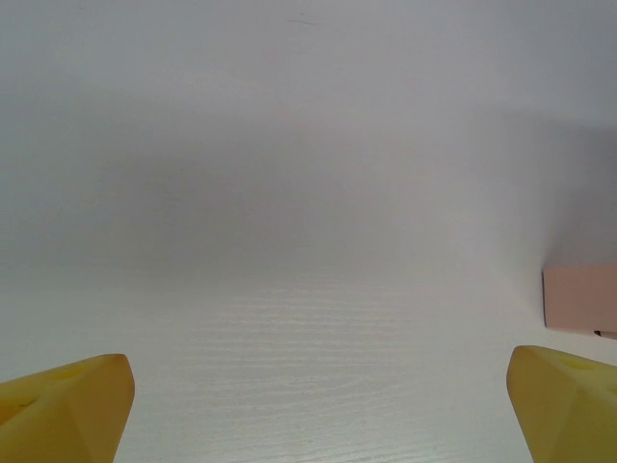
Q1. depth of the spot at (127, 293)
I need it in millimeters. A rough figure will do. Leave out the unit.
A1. 187

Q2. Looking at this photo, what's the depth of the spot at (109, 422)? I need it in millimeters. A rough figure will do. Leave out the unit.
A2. 86

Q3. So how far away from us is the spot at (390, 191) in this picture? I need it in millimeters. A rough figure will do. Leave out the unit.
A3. 242

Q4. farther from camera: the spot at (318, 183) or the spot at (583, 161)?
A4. spot at (583, 161)

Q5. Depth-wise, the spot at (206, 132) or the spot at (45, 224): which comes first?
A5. spot at (45, 224)

